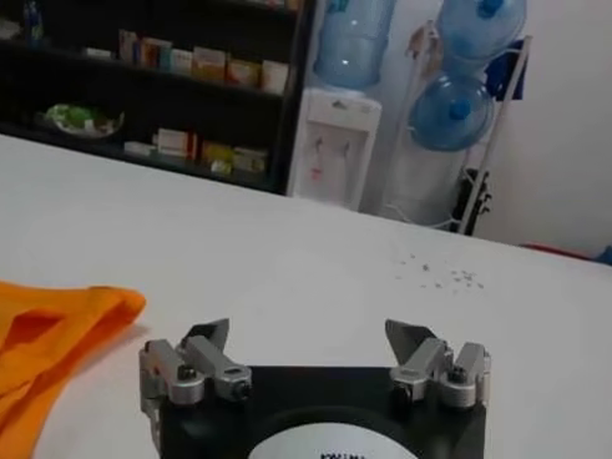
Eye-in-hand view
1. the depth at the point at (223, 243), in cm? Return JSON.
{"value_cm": 51.6}
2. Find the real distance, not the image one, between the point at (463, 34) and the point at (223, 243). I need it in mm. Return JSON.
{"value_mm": 1230}
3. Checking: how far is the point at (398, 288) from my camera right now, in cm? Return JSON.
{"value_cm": 49.6}
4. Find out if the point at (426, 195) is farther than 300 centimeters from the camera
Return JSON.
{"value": false}
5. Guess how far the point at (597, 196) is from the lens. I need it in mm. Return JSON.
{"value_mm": 1890}
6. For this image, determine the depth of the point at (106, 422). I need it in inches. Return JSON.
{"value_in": 10.4}
